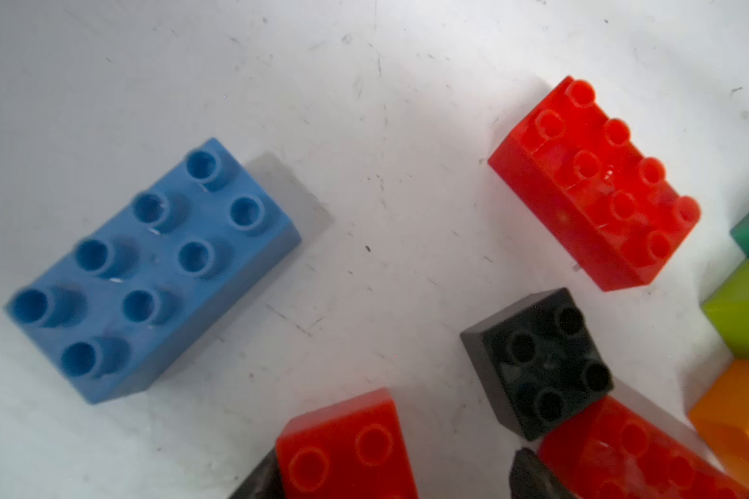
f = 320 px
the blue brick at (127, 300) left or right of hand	left
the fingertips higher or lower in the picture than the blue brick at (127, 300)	lower
